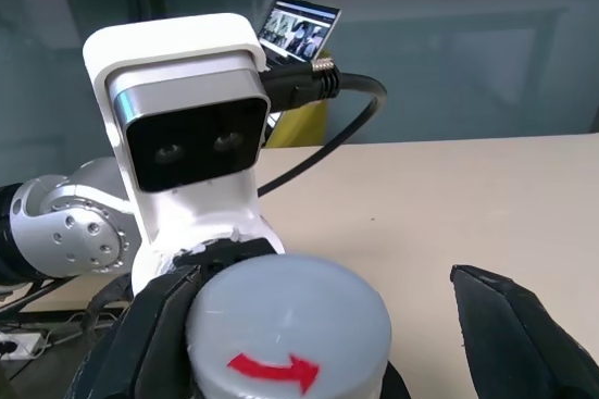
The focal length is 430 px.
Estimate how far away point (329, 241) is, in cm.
44.6
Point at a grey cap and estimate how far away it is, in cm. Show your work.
Location: (289, 332)
Opposite edges: (187, 335), (389, 340)
Span in pixels = sqrt((389 - 187)^2 + (340 - 335)^2) = 202 px
Physical span: about 4.8 cm
Depth = focal length * physical span / span in pixels = 430 * 4.8 / 202 = 10.2 cm
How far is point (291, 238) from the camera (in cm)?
45.5
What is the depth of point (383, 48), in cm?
115.4
